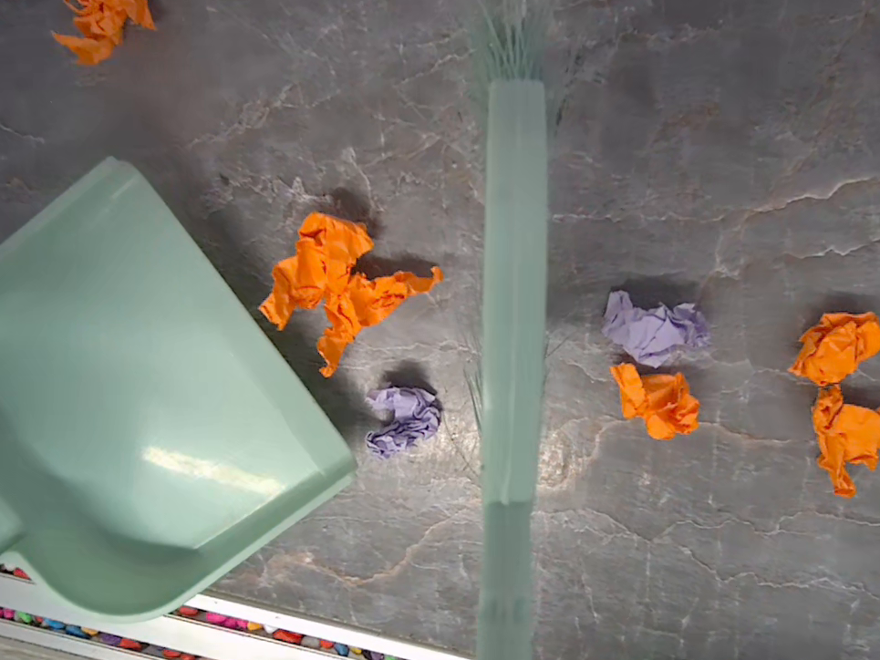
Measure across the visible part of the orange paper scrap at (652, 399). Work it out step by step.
True span: about 2.8 cm
Opposite edges: (622, 408), (688, 390)
Span in the image = sqrt((688 - 622)^2 + (408 - 390)^2) = 68 px
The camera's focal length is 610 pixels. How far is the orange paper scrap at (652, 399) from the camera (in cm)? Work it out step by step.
Depth = focal length * true span / span in the image = 610 * 2.8 / 68 = 25.1 cm
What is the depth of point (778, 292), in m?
0.248
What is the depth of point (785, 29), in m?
0.219
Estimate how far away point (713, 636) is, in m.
0.301
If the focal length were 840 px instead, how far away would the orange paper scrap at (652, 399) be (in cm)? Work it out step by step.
Depth = focal length * true span / span in the image = 840 * 2.8 / 68 = 34.6 cm
